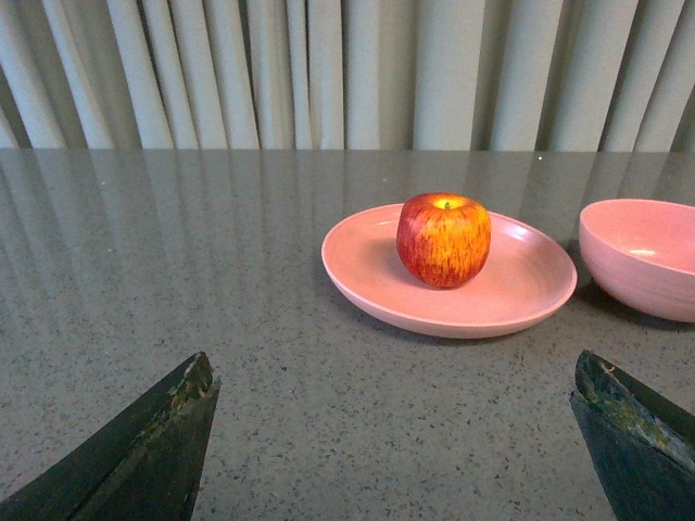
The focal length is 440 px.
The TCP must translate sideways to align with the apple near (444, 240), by 5.9 centimetres right.
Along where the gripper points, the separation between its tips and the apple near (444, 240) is 19.3 centimetres.
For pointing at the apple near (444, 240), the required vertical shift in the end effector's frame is down.
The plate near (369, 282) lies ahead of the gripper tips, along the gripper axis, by 21.3 centimetres.
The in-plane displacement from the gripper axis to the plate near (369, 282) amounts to 0.9 centimetres right and 11.3 centimetres down.
